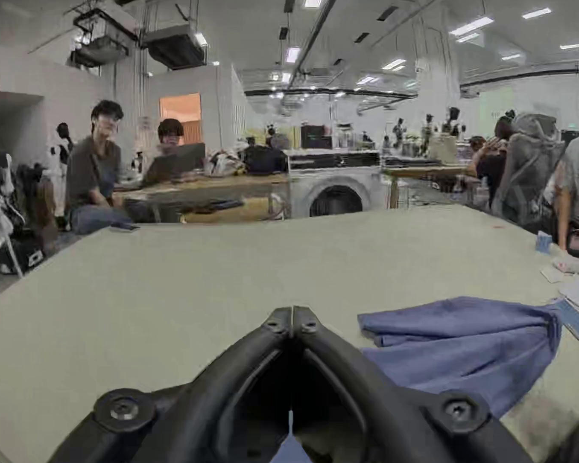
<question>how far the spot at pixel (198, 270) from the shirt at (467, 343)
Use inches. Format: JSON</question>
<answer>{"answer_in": 27.0}</answer>
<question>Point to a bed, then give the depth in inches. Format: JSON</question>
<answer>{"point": null, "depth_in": null}</answer>
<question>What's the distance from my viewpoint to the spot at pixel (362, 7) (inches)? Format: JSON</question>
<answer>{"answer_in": 193.6}</answer>
